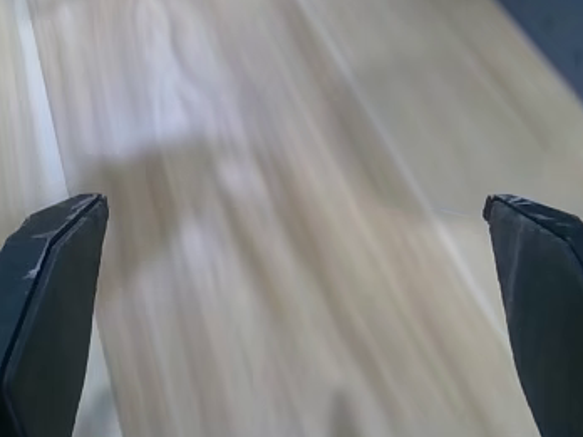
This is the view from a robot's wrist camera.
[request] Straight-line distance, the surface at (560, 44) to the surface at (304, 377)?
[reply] Roughly 20 cm
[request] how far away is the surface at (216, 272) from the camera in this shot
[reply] Roughly 25 cm
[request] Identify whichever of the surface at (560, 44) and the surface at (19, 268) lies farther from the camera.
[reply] The surface at (560, 44)
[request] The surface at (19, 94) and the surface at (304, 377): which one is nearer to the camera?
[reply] The surface at (304, 377)
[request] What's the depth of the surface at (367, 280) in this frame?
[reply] Roughly 25 cm
